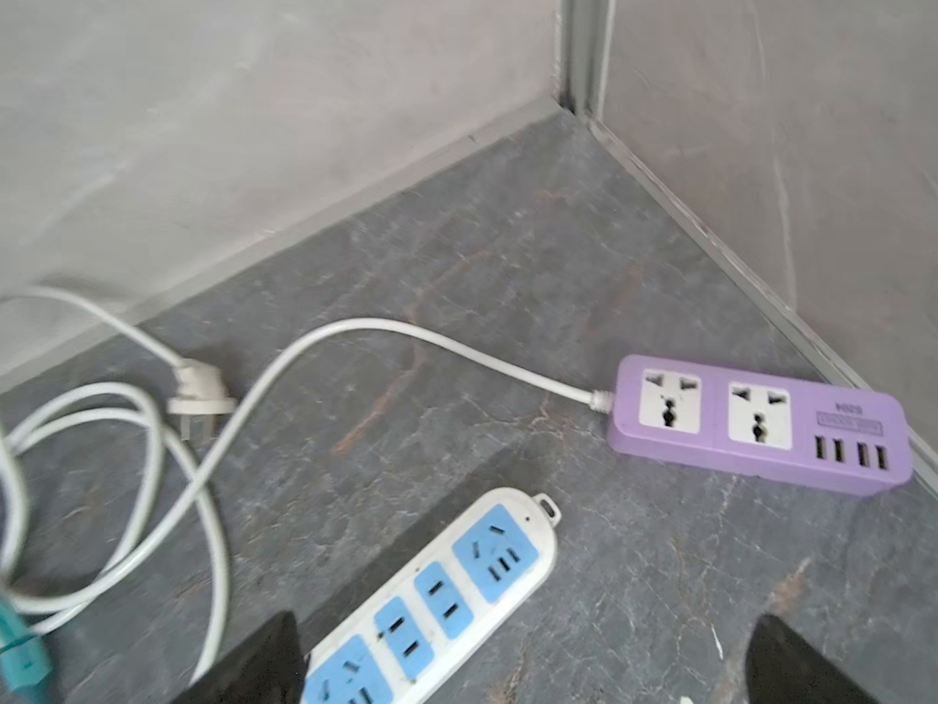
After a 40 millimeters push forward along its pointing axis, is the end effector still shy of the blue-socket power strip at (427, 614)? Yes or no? yes
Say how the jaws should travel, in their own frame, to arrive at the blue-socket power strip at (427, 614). Shift 4.8 centimeters left, 11.4 centimeters down and 8.9 centimeters forward.
